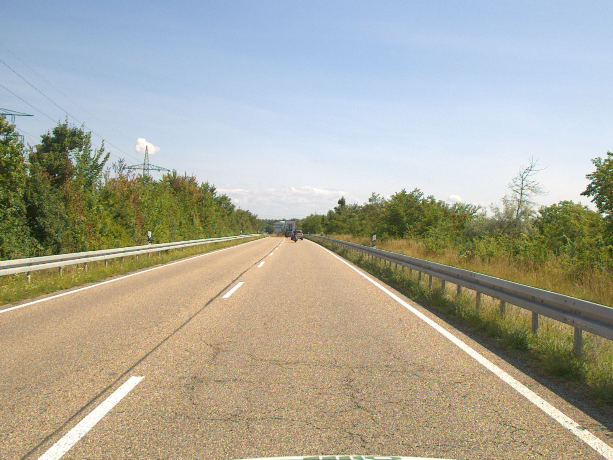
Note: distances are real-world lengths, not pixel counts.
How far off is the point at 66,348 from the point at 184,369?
85.3 inches

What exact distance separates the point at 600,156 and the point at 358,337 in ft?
51.5

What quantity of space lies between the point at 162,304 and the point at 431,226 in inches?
1165

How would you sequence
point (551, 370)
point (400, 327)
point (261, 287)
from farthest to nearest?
point (261, 287) > point (400, 327) > point (551, 370)

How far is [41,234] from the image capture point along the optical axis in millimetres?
23670

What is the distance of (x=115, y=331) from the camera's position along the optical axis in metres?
9.34

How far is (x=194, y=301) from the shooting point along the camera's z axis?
1303 centimetres

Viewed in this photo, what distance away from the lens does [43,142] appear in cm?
2651

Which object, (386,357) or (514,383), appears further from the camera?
(386,357)

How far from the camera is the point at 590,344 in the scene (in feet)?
25.2

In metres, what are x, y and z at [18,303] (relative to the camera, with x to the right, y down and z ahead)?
(-5.77, 1.41, 12.55)

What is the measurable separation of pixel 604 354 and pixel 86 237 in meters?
24.2

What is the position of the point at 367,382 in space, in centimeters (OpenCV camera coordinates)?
(62, 148, 626)

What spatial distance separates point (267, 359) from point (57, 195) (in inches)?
804

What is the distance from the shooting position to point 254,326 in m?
9.78

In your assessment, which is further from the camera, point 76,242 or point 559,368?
point 76,242

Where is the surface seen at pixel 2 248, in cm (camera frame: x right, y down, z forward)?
(-962, 57, 1977)

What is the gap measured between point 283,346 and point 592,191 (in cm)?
1557

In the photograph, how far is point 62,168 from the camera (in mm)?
26158

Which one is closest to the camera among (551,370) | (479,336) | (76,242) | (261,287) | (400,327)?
(551,370)

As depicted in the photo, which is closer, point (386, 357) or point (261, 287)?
point (386, 357)

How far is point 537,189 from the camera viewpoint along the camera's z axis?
132ft

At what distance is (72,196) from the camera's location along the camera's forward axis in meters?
26.4
